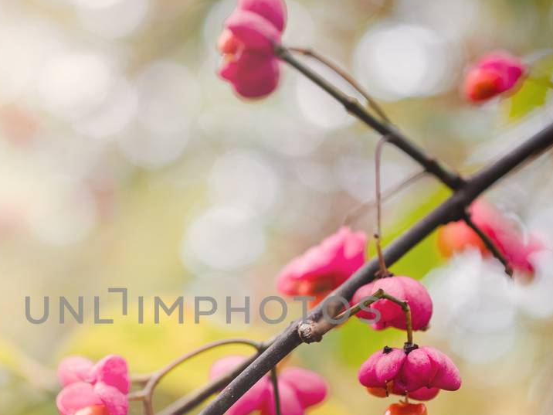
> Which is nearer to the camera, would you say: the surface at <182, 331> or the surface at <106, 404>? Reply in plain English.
Of the surface at <182, 331> and the surface at <106, 404>, the one in front from the camera's view is the surface at <106, 404>.
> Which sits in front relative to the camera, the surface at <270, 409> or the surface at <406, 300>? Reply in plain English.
Measured from the camera, the closer of the surface at <270, 409> and the surface at <406, 300> is the surface at <406, 300>.
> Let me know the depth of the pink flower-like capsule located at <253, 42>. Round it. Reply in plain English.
Seen from the camera, the pink flower-like capsule located at <253, 42> lies at a depth of 10 cm.
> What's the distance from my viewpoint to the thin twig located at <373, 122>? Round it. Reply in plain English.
The camera depth at the thin twig located at <373, 122> is 9 cm.
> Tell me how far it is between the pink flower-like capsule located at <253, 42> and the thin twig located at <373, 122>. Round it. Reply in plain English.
From the pink flower-like capsule located at <253, 42> to the thin twig located at <373, 122> it is 2 cm.
